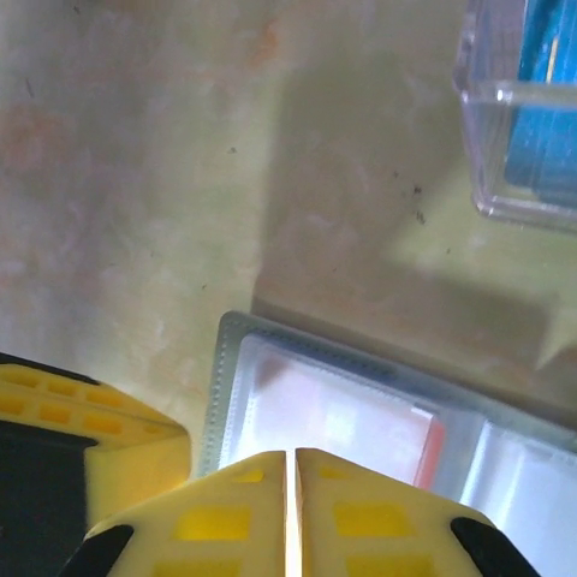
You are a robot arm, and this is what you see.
In image space, the end effector points at the blue card at pixel (575,146) after moving up.
The left/right displacement of the red card at pixel (375,427) relative to the tool tip is 2.3 centimetres right.
The side offset from the fingertips to the blue card at pixel (575,146) works out to 5.3 centimetres right.
